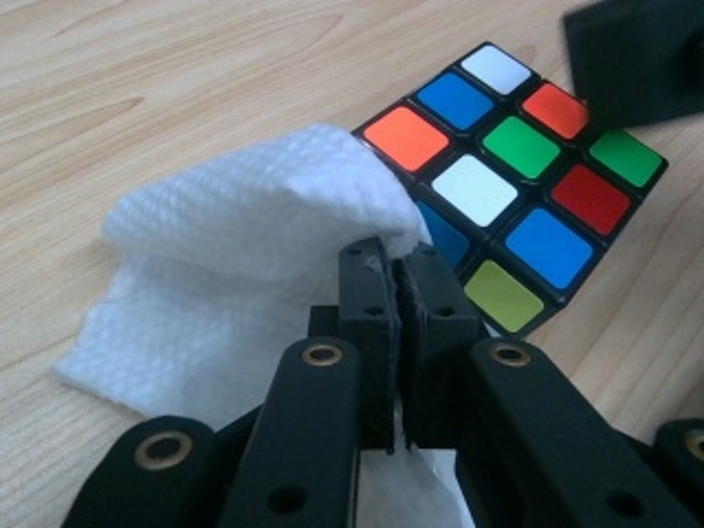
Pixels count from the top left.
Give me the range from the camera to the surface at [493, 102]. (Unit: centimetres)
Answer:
11.0
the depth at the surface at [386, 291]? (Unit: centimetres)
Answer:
8.0
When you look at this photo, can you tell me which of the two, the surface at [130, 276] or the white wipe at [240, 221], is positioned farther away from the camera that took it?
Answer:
surface at [130, 276]
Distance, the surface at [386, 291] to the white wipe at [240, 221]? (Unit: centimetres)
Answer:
3.4
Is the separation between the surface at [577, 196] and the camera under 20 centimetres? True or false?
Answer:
True.
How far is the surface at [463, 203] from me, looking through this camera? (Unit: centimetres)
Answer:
11.2
